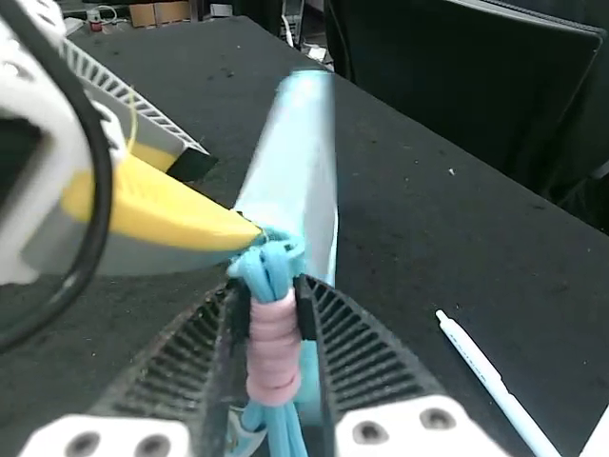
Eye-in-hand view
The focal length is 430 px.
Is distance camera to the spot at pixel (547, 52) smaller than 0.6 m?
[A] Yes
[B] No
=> [A]
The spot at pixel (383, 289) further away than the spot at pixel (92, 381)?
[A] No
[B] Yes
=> [B]
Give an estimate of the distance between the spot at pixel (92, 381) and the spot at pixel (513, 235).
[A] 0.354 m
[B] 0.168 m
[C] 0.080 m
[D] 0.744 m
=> [A]
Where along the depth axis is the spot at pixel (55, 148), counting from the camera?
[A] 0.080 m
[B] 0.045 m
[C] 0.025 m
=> [A]
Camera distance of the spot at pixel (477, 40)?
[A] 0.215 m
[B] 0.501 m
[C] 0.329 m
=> [B]
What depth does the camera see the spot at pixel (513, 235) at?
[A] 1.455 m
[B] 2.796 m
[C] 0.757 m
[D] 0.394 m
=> [D]
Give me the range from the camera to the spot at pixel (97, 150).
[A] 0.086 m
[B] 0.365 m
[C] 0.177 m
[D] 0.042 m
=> [A]
